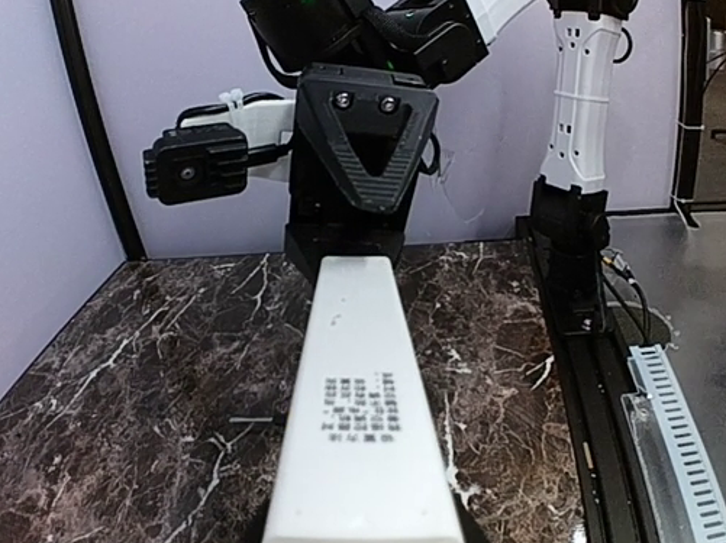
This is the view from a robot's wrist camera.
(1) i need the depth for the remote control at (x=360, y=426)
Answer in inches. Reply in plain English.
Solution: In this image, the depth of the remote control at (x=360, y=426) is roughly 4 inches.
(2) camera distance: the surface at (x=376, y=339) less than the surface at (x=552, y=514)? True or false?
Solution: true
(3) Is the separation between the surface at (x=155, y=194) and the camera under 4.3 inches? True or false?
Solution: false
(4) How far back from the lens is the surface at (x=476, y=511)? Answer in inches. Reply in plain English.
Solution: Along the camera's viewing axis, the surface at (x=476, y=511) is 14 inches out.
